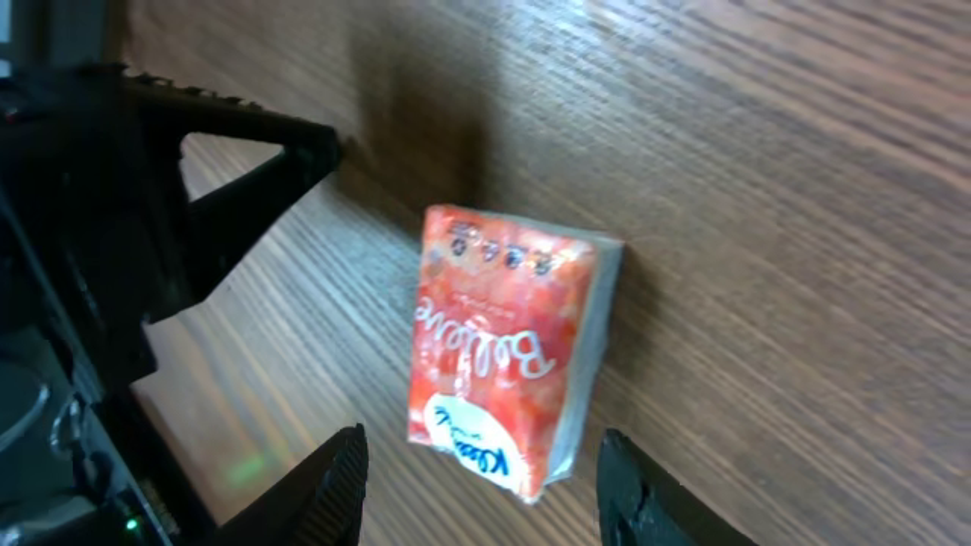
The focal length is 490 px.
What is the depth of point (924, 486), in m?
0.108
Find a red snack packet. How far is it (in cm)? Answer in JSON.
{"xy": [518, 272], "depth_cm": 12.3}
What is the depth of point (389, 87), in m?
0.178
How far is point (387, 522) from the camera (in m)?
0.215
